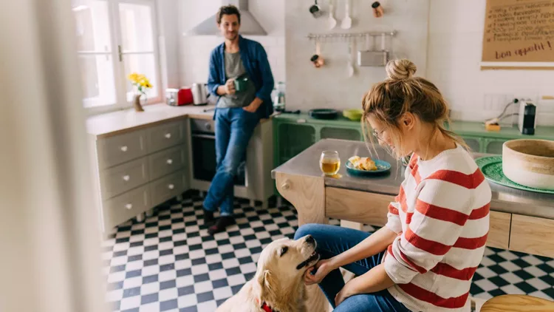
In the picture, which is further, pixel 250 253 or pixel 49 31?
pixel 250 253

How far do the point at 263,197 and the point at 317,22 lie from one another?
1656 mm

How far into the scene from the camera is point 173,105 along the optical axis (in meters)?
4.62

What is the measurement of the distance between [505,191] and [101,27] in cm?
379

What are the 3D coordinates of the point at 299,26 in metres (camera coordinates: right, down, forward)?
(0.21, -1.20, 4.14)

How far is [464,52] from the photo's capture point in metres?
3.68

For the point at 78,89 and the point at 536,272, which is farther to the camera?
the point at 536,272

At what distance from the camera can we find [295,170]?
198 centimetres

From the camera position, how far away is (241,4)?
4.30 m

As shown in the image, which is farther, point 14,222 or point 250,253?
point 250,253

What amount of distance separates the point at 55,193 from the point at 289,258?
4.67 ft

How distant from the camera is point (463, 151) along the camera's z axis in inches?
53.0

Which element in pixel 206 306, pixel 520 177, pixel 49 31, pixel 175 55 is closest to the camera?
pixel 49 31

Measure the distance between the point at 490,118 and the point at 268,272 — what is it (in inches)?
111

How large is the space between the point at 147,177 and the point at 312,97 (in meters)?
1.69

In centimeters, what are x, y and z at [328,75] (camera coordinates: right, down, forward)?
(48, -75, 418)

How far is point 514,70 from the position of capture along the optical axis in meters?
3.55

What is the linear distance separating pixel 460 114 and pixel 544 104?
61 centimetres

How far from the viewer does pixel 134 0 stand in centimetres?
447

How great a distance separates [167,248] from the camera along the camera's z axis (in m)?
3.33

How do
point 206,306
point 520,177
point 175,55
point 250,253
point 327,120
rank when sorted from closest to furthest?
point 520,177 < point 206,306 < point 250,253 < point 327,120 < point 175,55

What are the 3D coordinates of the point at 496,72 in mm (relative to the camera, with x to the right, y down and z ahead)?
(1770, -675, 3611)

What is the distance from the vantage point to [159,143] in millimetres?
3865
